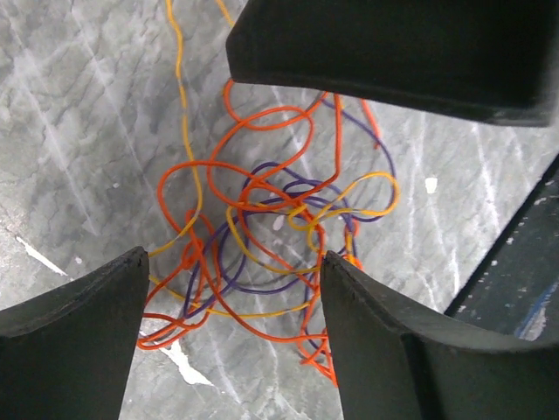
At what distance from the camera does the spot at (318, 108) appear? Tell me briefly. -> The camera is 202 mm from the spot at (318, 108).
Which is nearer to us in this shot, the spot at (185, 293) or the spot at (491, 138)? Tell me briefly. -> The spot at (185, 293) sits closer.
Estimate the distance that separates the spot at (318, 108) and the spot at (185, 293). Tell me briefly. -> I get 117 mm.
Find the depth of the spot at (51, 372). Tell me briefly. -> That's 74 mm.
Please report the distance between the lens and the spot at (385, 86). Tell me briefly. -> Around 85 mm.
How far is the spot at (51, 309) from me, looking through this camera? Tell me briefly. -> The spot at (51, 309) sits about 81 mm away.
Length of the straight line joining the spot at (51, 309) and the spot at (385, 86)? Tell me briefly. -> They're about 91 mm apart.
